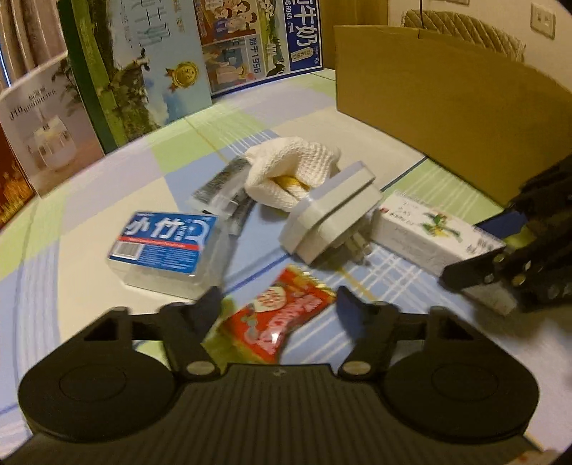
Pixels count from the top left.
Input: Depth difference? the point at (362, 84) vs. the red snack packet at (282, 322). Tell me briefly.
Output: Around 14.5 centimeters, I think.
Input: What's the depth of the point at (356, 157) in this frame? Answer in a sentence.
Output: It's 27.3 centimeters away.
Input: The point at (362, 84) from the red snack packet at (282, 322), distance? Tell me briefly.
Output: 29.4 centimeters or so.
